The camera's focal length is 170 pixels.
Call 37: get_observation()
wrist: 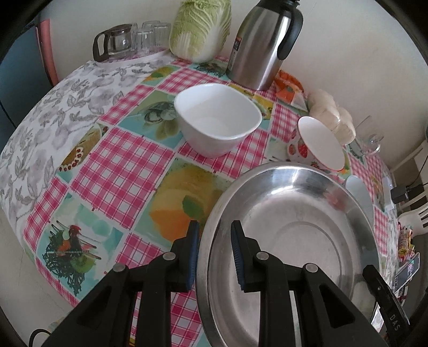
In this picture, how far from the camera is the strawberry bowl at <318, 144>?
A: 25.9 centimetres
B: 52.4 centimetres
A
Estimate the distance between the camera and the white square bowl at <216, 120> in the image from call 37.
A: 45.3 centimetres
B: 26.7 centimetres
B
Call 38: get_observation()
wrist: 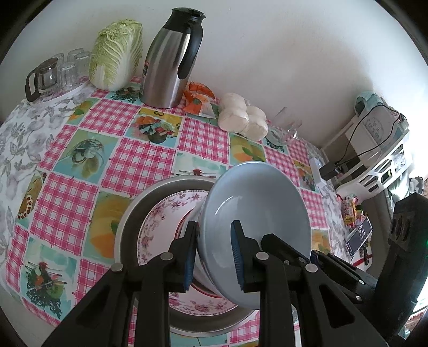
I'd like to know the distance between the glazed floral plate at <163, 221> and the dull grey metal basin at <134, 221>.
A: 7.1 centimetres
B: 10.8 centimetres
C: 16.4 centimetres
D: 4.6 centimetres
D
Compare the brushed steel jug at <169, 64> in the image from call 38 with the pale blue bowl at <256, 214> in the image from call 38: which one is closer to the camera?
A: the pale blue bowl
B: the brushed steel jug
A
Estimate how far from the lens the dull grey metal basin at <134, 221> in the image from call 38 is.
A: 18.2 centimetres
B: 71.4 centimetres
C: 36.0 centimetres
A
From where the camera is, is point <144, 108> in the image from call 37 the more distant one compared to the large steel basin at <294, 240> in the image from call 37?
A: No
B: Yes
B
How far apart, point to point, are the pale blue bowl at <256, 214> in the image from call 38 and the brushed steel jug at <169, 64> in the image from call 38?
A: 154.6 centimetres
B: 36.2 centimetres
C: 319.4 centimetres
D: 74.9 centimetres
B
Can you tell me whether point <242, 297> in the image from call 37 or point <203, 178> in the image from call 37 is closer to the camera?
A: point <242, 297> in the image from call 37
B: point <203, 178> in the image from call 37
A
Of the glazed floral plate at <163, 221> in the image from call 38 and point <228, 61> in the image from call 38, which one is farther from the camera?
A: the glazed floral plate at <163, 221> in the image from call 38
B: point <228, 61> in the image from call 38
B
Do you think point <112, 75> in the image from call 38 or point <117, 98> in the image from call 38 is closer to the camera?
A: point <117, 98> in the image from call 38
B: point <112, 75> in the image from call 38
B
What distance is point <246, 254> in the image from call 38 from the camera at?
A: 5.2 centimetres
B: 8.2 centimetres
B
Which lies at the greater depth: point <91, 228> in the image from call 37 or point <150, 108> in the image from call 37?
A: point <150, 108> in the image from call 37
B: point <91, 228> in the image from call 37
A
